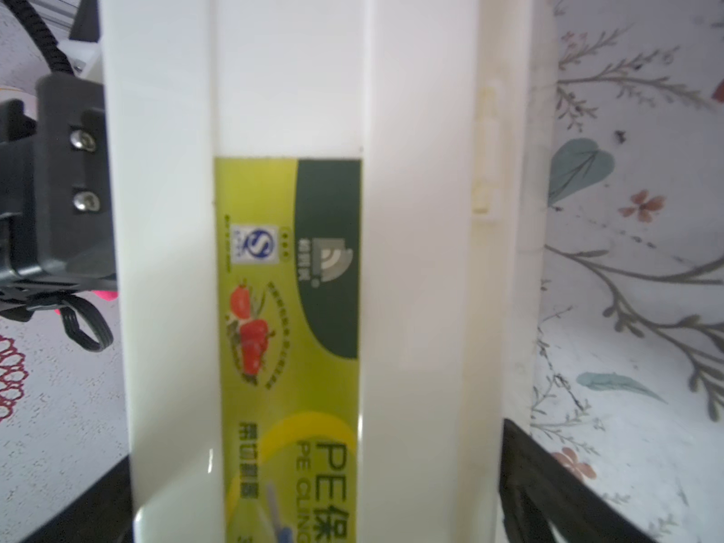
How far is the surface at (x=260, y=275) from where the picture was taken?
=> approximately 6.1 cm
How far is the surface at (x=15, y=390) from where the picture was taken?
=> approximately 49.0 cm
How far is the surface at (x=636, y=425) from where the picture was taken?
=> approximately 12.5 cm
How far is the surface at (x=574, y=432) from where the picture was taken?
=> approximately 13.8 cm
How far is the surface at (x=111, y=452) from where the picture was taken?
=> approximately 60.5 cm
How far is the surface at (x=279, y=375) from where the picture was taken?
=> approximately 6.5 cm
